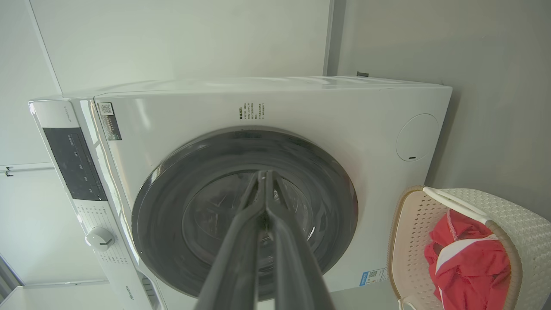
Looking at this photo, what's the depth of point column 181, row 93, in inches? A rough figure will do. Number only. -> 15
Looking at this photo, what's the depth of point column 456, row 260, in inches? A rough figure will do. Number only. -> 15
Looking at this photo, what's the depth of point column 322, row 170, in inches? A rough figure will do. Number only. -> 17
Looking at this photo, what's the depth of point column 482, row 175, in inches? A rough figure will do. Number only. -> 16
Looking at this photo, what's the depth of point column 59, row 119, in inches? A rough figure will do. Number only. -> 15
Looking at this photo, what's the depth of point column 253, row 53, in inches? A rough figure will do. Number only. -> 36
